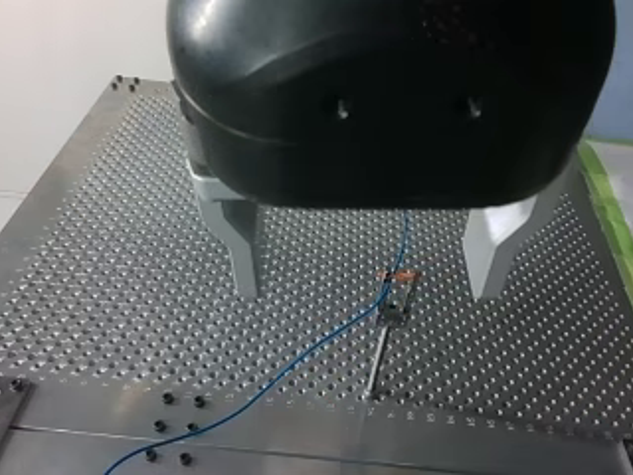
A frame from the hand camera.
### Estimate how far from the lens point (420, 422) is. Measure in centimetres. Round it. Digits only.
58

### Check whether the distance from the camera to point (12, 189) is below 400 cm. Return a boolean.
True

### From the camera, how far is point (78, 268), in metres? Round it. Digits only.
0.71

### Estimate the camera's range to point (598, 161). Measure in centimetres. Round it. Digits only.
103

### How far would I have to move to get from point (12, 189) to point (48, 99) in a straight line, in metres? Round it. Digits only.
0.36

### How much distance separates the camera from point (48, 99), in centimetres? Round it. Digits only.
165

